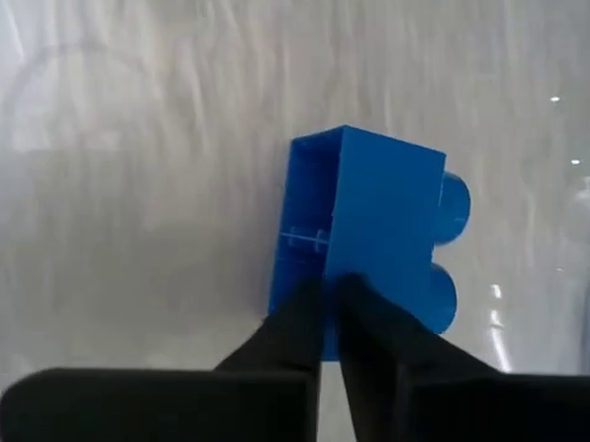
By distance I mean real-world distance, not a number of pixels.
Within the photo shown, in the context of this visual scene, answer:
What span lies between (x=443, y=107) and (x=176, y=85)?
10.4cm

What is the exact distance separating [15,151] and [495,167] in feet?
0.579

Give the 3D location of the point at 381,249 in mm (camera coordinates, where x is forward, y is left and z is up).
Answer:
(102, -22, -7)

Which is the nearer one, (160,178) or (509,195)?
(160,178)

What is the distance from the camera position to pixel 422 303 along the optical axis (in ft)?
0.355

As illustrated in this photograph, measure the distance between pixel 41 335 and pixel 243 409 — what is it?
0.087 m

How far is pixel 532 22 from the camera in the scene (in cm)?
18.0

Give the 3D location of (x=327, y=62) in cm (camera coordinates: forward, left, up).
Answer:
(13.1, -1.0, 5.2)

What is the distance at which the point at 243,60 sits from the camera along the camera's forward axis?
11.7cm

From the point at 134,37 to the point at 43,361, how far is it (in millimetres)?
87

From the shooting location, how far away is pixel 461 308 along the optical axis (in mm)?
174

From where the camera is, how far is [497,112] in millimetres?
174

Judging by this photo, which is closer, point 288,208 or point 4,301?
point 4,301

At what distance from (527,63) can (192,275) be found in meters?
0.173

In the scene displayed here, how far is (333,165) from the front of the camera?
0.385 feet

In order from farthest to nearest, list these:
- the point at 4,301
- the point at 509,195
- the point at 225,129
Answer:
the point at 509,195, the point at 225,129, the point at 4,301

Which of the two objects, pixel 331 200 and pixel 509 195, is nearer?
pixel 331 200

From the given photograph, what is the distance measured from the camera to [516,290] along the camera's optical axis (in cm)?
19.2

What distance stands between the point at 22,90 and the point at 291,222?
7.6 centimetres

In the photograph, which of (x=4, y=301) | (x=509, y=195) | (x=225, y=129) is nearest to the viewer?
(x=4, y=301)

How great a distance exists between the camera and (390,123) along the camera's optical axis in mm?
146

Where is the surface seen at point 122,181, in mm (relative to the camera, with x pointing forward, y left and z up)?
(104, 46, 11)

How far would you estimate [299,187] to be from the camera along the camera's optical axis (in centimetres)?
12.2
